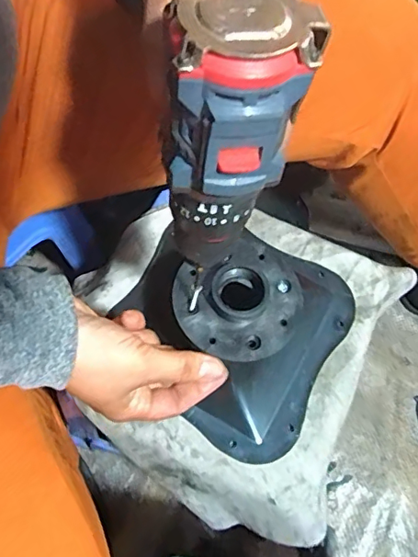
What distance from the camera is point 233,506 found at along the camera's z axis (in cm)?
44.4

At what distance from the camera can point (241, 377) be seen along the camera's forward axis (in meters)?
0.419

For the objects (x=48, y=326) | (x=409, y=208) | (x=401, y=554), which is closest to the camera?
(x=48, y=326)

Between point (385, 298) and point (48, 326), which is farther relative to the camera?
point (385, 298)

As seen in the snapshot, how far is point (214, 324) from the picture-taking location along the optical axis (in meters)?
0.377

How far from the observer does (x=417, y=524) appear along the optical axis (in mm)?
634

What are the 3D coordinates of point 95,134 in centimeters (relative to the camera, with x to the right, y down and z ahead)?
(-9.3, -11.8, 41.9)

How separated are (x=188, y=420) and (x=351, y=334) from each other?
0.159m

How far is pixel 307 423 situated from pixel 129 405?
0.165 m

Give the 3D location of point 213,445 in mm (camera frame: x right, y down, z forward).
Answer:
(4, 132, 414)

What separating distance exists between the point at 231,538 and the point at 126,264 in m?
0.381

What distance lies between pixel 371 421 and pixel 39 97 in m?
0.548

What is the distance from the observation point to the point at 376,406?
687 mm

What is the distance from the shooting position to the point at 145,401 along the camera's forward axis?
347 mm

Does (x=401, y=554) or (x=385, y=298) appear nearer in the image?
(x=385, y=298)

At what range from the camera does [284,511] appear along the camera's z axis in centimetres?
40.6

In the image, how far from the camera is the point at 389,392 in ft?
2.283

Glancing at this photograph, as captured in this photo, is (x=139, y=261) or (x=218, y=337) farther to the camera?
(x=139, y=261)

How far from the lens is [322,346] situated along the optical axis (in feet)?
1.474

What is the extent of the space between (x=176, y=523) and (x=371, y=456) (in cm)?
25.6

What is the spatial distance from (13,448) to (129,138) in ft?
0.832

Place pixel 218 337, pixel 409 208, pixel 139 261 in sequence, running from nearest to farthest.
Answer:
1. pixel 218 337
2. pixel 139 261
3. pixel 409 208

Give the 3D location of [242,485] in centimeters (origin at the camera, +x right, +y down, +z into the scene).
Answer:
(2.5, 16.0, 40.6)
